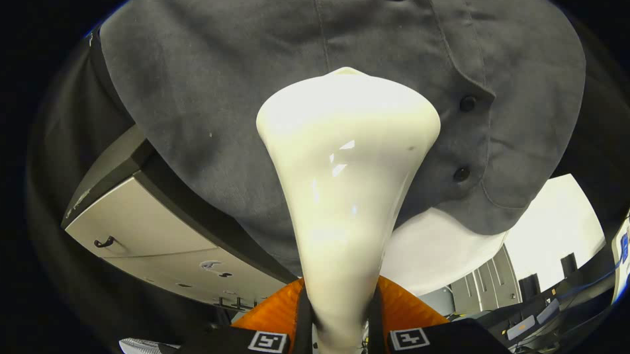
Query: Give the depth of the cream garment steamer located at column 344, row 195 relative to the camera. In centimeters, please.
Result: 9.7 cm
Query: Tell me if the pale cabinet located at column 175, row 260 is farther away than the surface at column 290, row 292. Return a boolean.
Result: True
Query: Does the gap between the lens and the grey buttoned shirt located at column 228, row 76 exceed 8 cm? Return a boolean.
Result: True
Query: how far behind the surface at column 323, row 62, depth-wise, is the surface at column 220, row 125 (centimeters)?
Result: 2.6 cm
Query: Please report the distance between the lens and the surface at column 455, row 81. In centimeters, please.
Result: 9.7 cm
Query: Determine the distance from the pale cabinet located at column 175, row 260 to the grey buttoned shirt located at column 228, row 76. In centimeters, please.
Result: 31.9 cm
